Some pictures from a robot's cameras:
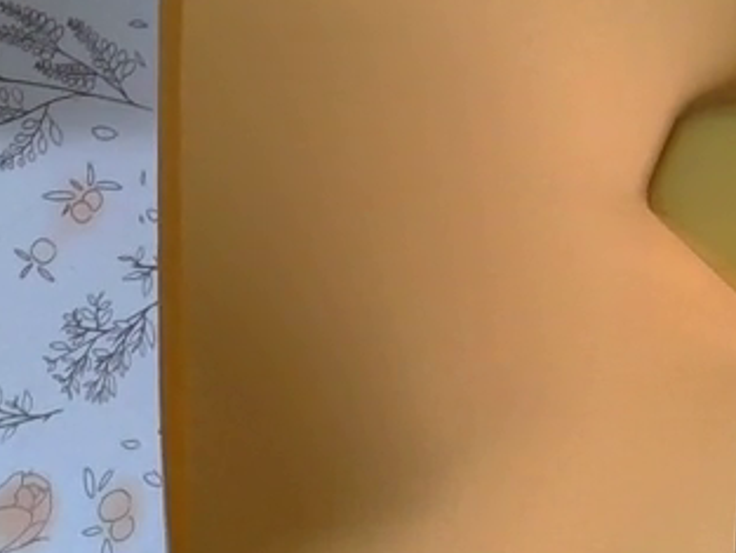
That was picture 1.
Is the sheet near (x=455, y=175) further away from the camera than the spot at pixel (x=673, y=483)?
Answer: no
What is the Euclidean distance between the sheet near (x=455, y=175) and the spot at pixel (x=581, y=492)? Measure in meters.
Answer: 0.055m
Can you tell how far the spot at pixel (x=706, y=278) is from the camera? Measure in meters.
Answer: 0.138m
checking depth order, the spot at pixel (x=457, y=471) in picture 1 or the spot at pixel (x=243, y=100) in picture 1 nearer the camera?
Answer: the spot at pixel (x=243, y=100) in picture 1
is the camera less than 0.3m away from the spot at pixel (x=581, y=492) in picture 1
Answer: yes
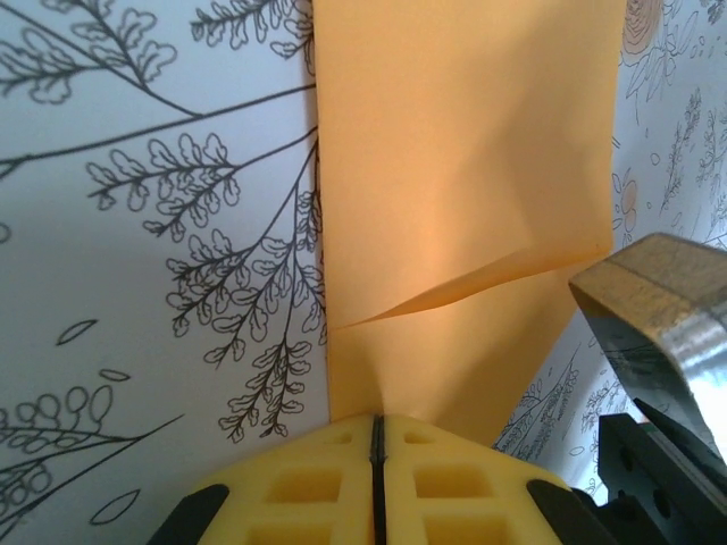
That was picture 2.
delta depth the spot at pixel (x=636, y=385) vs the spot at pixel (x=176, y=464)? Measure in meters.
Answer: 0.038m
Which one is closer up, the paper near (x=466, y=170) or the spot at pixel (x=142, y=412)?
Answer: the spot at pixel (x=142, y=412)
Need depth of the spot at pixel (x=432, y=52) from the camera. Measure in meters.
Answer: 0.083m
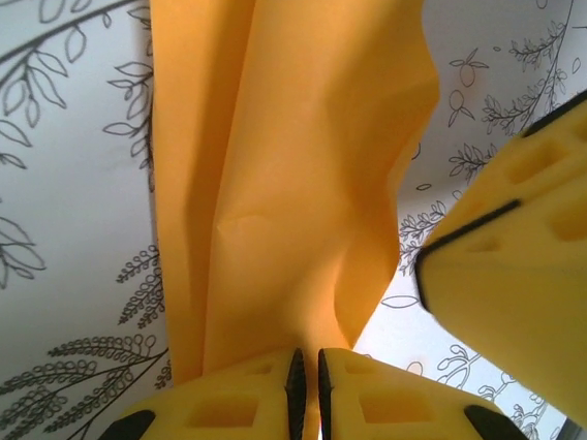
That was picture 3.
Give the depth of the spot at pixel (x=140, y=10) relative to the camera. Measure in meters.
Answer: 0.073m
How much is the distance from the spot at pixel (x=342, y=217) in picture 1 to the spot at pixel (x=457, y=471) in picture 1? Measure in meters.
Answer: 0.038m
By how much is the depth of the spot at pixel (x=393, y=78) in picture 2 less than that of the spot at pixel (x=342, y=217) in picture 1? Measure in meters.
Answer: 0.030m
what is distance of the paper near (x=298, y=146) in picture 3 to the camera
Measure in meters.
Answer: 0.083m
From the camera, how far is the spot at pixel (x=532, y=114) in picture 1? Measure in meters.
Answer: 0.114m
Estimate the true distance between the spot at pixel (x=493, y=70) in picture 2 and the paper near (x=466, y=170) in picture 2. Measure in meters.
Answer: 0.023m
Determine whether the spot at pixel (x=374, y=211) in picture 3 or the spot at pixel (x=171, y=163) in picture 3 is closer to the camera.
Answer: the spot at pixel (x=171, y=163) in picture 3
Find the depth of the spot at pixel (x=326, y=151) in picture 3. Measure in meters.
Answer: 0.087m
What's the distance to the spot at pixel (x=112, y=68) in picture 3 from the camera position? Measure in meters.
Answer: 0.072m
